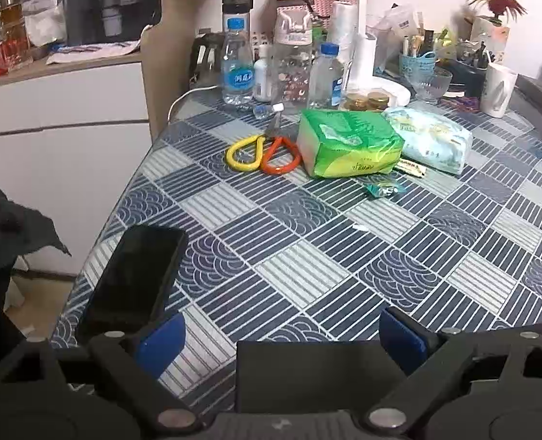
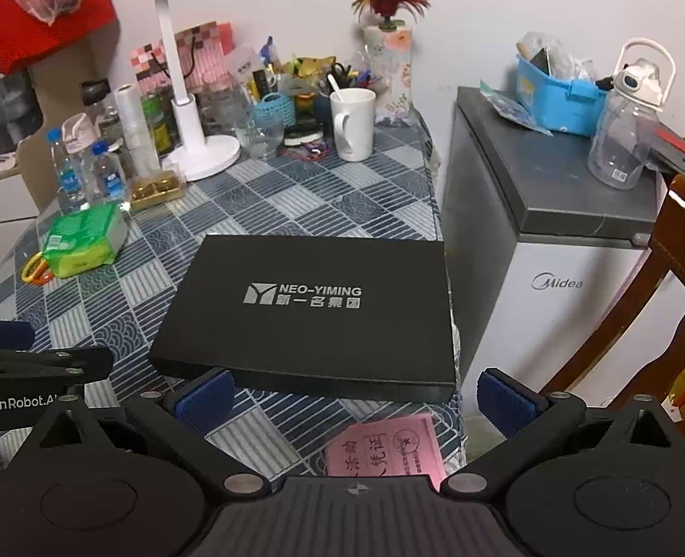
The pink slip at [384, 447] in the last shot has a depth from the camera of 33.2 cm.
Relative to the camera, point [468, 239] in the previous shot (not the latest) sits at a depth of 41.3 cm.
